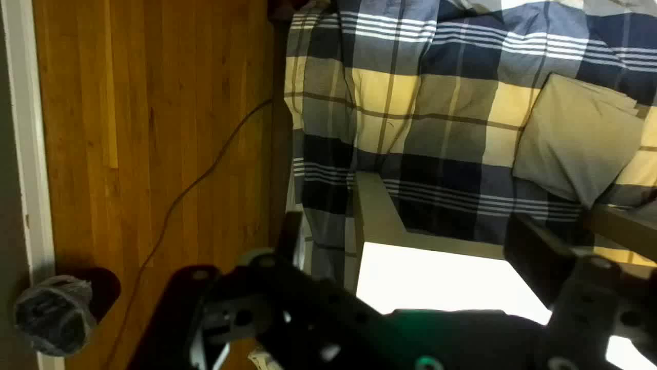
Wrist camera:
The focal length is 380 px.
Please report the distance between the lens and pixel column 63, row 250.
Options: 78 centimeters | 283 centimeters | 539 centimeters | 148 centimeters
148 centimeters
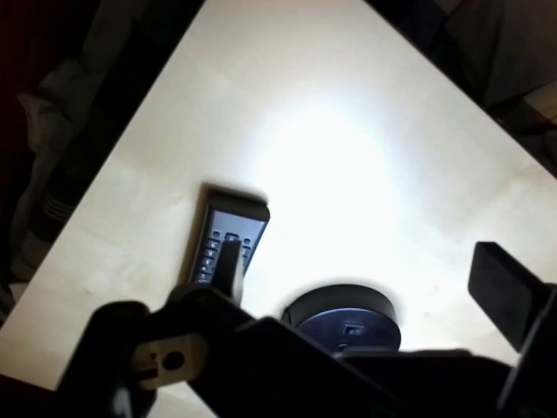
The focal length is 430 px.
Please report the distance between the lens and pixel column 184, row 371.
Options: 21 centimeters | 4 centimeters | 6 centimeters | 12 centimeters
12 centimeters
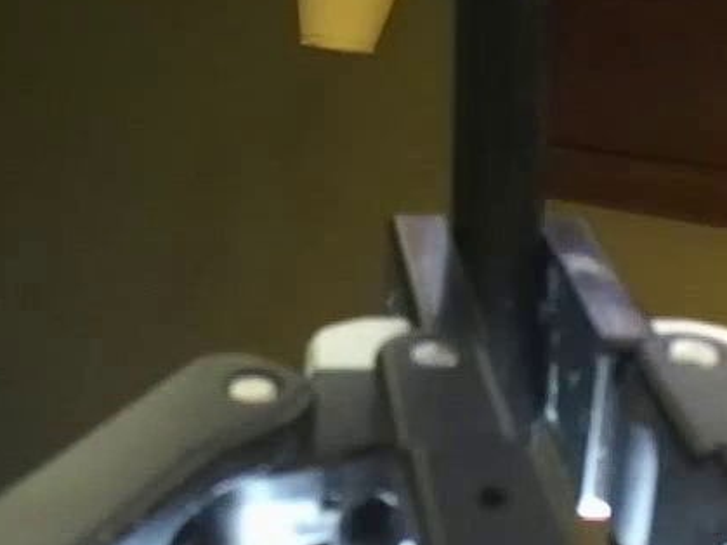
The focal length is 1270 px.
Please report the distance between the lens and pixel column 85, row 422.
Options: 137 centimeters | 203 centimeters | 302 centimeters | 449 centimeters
302 centimeters
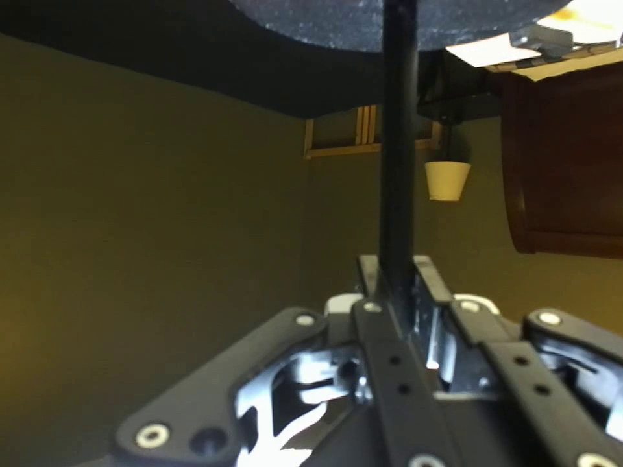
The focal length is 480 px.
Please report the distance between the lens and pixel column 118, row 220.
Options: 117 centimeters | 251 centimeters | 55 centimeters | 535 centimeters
251 centimeters
